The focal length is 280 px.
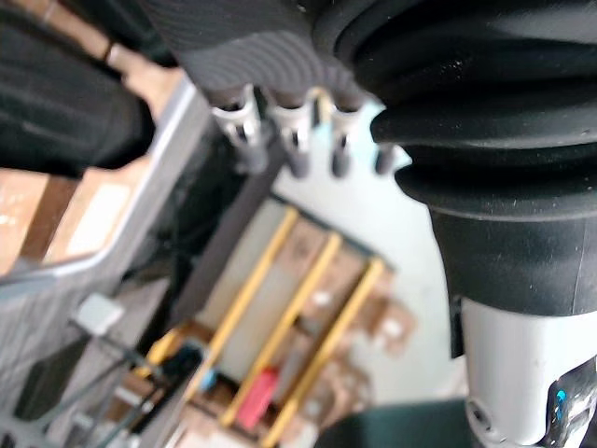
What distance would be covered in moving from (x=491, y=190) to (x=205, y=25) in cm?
9.5

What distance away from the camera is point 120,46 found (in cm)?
35.2

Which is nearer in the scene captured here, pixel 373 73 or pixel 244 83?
pixel 373 73

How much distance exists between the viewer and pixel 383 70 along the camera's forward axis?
0.218 feet

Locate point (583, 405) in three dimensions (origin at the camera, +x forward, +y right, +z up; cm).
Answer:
(8.8, 8.7, -5.4)

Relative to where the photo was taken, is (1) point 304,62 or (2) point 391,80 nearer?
(2) point 391,80

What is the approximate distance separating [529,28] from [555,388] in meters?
0.099

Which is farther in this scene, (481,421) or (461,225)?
(481,421)

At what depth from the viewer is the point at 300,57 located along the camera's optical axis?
88mm

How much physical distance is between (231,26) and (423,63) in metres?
0.060

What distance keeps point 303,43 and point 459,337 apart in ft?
0.374

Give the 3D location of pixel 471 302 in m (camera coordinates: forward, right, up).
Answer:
(0.091, 0.052, -0.022)

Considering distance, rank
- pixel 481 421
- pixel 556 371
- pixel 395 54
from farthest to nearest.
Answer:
1. pixel 481 421
2. pixel 556 371
3. pixel 395 54

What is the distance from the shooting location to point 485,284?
0.280 feet

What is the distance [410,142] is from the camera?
0.224 ft

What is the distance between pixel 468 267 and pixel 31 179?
44.5 centimetres

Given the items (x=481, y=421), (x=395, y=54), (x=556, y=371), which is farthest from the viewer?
(x=481, y=421)

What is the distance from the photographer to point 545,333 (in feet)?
0.269

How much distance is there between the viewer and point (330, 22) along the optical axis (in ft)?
0.217

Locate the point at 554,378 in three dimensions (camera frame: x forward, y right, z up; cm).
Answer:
(8.4, 7.3, -4.3)

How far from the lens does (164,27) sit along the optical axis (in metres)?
0.093

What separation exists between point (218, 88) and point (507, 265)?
0.360 ft

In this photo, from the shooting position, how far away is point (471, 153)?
0.223 ft
